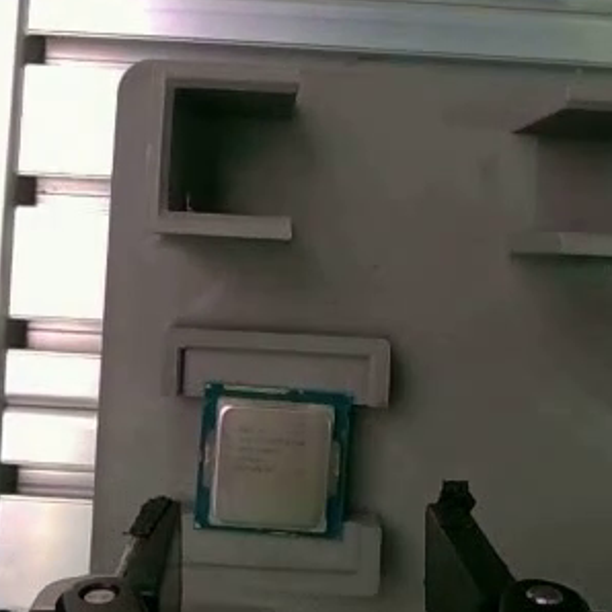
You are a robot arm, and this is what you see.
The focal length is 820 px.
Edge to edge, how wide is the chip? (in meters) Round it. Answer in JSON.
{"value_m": 0.04}
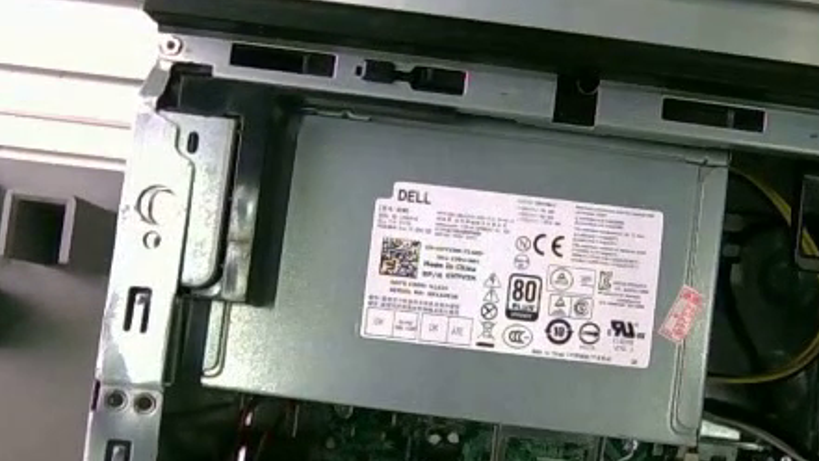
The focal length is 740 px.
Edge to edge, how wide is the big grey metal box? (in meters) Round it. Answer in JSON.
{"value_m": 0.08}
